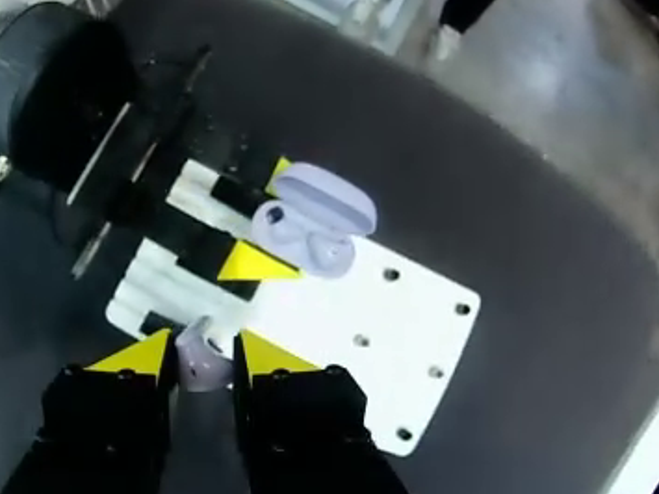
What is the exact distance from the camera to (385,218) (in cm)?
34.2

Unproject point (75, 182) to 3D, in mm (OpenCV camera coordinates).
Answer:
(-111, -27, 145)

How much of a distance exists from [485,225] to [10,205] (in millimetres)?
447

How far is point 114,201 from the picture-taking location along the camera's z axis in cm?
16.0

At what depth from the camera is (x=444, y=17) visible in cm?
115.0

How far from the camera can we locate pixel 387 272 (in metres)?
0.331

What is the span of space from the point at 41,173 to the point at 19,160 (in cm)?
1.6

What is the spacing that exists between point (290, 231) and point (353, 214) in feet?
0.094

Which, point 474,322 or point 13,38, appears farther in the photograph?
point 474,322

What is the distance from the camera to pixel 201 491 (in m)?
0.282

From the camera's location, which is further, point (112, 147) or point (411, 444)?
point (411, 444)

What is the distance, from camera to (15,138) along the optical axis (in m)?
0.097

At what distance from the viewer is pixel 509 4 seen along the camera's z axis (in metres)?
1.346

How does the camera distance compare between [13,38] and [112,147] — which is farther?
[112,147]

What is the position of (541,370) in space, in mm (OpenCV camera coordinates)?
(231, 134, 360)

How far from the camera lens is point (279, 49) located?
342 millimetres

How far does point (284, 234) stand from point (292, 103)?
206 mm
